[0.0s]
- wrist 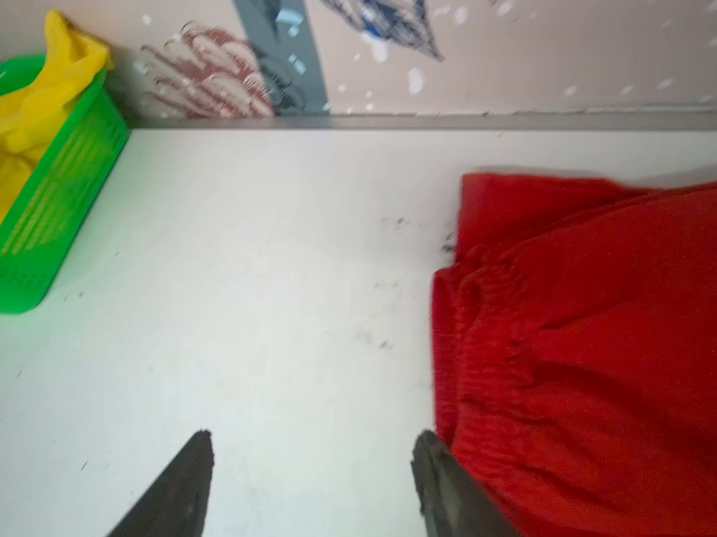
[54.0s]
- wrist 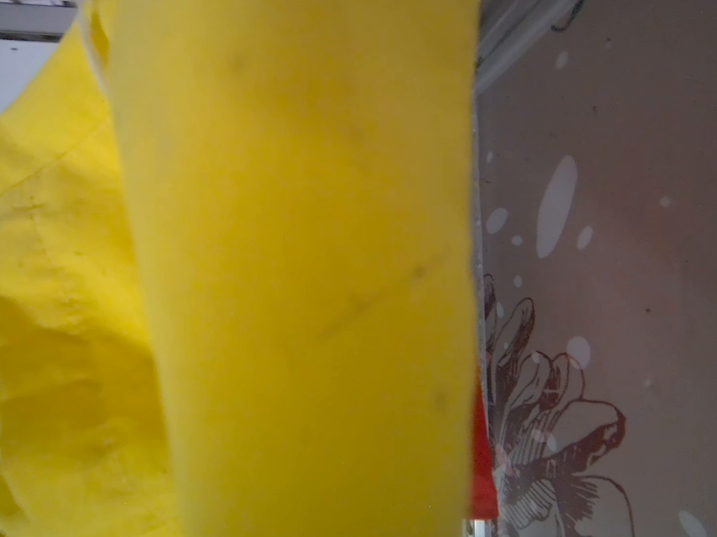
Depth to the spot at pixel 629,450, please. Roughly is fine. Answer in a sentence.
In camera coordinates, the spot at pixel 629,450 has a depth of 203 millimetres.
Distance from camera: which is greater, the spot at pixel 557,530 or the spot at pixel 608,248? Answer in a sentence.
Between the spot at pixel 557,530 and the spot at pixel 608,248, the one lying at greater depth is the spot at pixel 557,530.
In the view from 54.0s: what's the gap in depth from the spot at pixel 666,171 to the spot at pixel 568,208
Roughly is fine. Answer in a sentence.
Relative to the spot at pixel 666,171, the spot at pixel 568,208 is further back by 56 millimetres.
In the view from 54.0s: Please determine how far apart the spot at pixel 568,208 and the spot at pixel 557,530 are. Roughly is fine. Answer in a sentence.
The spot at pixel 557,530 lies at a distance from the spot at pixel 568,208 of about 208 millimetres.
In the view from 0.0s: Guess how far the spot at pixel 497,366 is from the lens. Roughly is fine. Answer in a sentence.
Measured from the camera, the spot at pixel 497,366 is 266 millimetres away.
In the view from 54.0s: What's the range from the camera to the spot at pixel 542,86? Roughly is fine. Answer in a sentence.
The spot at pixel 542,86 lies at roughly 256 millimetres from the camera.
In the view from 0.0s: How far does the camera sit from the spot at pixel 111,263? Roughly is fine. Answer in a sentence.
The distance between the lens and the spot at pixel 111,263 is 396 millimetres.
